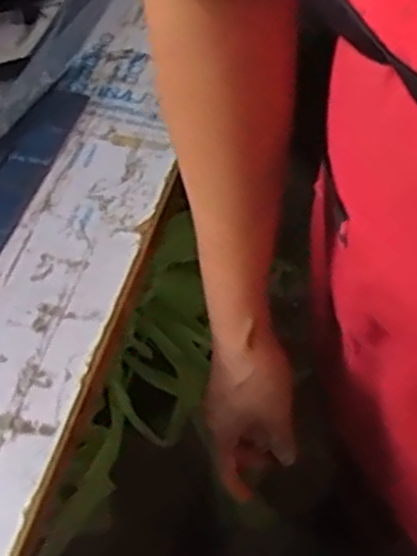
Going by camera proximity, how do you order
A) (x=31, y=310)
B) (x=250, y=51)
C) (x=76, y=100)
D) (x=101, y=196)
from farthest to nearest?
1. (x=76, y=100)
2. (x=101, y=196)
3. (x=31, y=310)
4. (x=250, y=51)

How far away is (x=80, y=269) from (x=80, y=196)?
0.218ft

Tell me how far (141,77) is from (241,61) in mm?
238

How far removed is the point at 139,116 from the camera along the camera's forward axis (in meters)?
0.613

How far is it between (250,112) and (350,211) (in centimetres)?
8.4

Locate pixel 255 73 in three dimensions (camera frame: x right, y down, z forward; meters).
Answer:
(0.026, -0.111, 0.426)

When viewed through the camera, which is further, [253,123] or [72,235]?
[72,235]

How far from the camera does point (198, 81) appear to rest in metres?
0.427

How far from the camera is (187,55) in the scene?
1.382 feet

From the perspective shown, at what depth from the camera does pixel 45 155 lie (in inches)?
23.03

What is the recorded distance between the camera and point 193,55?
42.0 cm

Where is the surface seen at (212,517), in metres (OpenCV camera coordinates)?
(0.006, 0.328, 1.074)

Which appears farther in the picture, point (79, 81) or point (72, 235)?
point (79, 81)

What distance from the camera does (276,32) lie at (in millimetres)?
414

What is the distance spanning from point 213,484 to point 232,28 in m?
0.798

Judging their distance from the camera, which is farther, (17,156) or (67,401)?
(17,156)

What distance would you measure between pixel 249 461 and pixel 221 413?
0.073 metres

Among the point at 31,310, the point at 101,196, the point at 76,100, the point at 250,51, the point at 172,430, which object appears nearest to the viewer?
the point at 250,51

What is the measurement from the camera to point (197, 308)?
3.766 ft

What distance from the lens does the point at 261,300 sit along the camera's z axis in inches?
19.56

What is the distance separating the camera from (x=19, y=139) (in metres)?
0.591

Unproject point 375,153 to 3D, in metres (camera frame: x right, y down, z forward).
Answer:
(0.077, -0.057, 0.357)

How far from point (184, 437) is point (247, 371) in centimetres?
58.5
